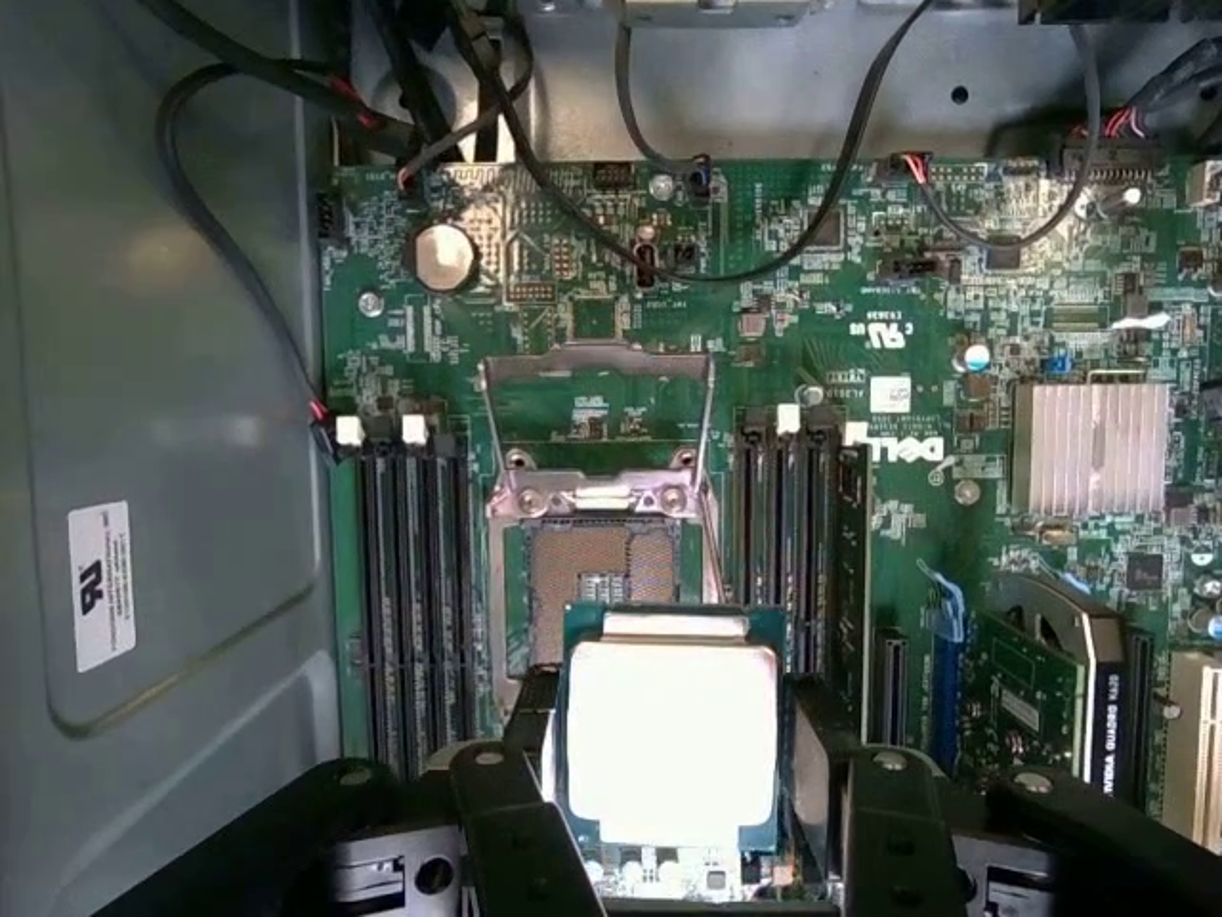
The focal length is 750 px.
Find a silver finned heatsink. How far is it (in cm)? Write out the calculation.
Position in the image: (1089, 447)
Opposite edges: (1022, 449), (1167, 449)
Span in the image = 1167 − 1022 = 145 px
Physical span ≈ 4.6 cm
Depth = focal length × physical span ÷ span in the image = 750 × 4.6 ÷ 145 = 23.8 cm
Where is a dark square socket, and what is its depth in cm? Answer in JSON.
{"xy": [594, 570], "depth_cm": 24.8}
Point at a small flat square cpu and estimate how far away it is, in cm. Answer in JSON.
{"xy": [673, 734], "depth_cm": 13.5}
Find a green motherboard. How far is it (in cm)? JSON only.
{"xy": [917, 325], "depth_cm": 24.3}
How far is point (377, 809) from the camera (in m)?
0.095
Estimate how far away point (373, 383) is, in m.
0.246
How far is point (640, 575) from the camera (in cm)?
24.8
